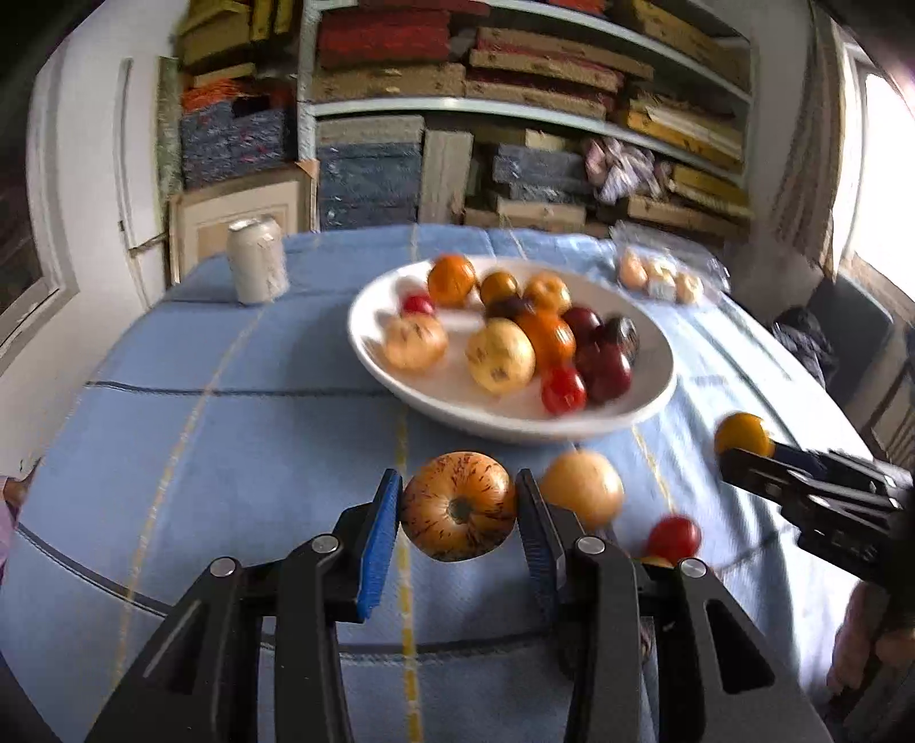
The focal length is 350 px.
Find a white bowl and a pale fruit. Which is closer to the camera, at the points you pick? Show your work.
White bowl: pixel (440, 388), depth ≈ 23.2 cm
Pale fruit: pixel (500, 352), depth ≈ 20.5 cm
Depths: 20.5 < 23.2
Closer to the camera: pale fruit
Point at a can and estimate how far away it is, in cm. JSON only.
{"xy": [255, 254], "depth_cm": 29.7}
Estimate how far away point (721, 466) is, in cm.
14.0
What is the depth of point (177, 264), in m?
1.009
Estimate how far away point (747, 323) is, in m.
0.394
